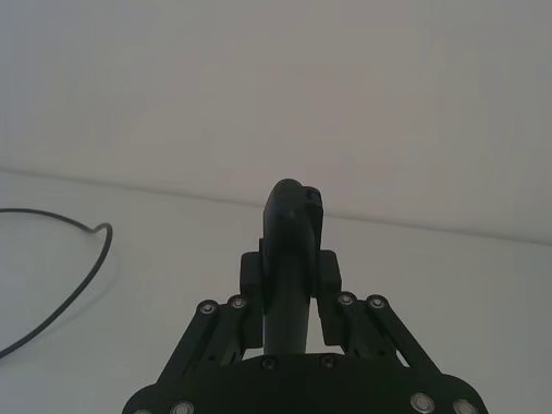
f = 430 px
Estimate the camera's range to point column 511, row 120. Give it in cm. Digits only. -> 43.4
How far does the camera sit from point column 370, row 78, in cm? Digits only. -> 44.3
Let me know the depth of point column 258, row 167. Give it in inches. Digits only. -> 20.7
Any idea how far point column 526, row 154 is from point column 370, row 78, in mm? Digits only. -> 183
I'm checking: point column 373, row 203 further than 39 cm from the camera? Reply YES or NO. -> YES
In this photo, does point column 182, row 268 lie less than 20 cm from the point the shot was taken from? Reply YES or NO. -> NO
